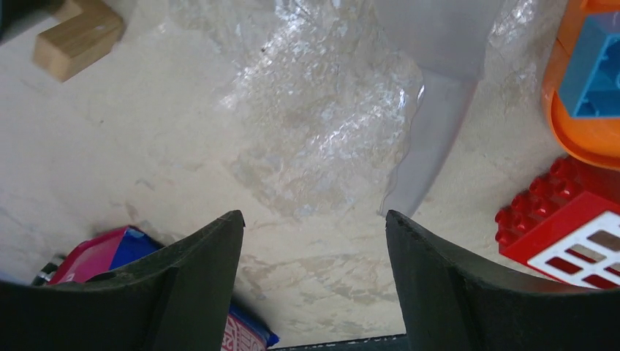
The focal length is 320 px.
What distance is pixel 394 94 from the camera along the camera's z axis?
0.565 ft

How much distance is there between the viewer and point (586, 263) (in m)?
0.173

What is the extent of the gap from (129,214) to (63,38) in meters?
0.232

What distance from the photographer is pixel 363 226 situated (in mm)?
258

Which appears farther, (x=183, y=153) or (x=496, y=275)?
(x=183, y=153)

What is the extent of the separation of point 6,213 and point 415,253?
549 millimetres

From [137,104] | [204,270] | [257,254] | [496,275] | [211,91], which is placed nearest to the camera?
[496,275]

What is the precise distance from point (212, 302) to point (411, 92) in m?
0.138

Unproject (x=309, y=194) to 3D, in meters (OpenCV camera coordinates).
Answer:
(-0.005, 0.012, 0.247)

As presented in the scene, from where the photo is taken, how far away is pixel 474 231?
0.231 meters

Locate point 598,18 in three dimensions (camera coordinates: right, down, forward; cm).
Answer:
(9.6, -5.5, 10.7)

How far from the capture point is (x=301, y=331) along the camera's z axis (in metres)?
0.466

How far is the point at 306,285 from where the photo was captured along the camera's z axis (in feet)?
1.172

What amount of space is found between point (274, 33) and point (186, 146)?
0.395ft

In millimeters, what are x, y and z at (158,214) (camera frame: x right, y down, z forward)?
(-163, 36, 326)

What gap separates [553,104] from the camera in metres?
0.143

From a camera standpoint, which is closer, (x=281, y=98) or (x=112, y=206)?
(x=281, y=98)

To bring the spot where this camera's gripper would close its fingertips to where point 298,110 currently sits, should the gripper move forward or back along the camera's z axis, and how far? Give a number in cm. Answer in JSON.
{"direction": "forward", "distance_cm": 4.6}

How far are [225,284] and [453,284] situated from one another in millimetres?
83

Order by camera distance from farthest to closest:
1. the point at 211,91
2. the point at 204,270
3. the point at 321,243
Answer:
1. the point at 321,243
2. the point at 211,91
3. the point at 204,270

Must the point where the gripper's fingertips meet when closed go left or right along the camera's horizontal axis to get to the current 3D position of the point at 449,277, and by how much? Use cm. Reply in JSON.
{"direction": "right", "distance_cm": 3.5}

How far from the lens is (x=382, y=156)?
20.4 cm

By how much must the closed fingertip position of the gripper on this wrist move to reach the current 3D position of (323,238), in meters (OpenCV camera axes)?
(0.009, 0.025, 0.135)

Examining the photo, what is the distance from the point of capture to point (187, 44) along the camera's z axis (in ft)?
0.592

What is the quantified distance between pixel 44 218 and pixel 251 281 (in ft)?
0.930

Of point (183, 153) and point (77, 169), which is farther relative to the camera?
point (77, 169)

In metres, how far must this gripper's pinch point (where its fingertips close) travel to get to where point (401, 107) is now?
0.087
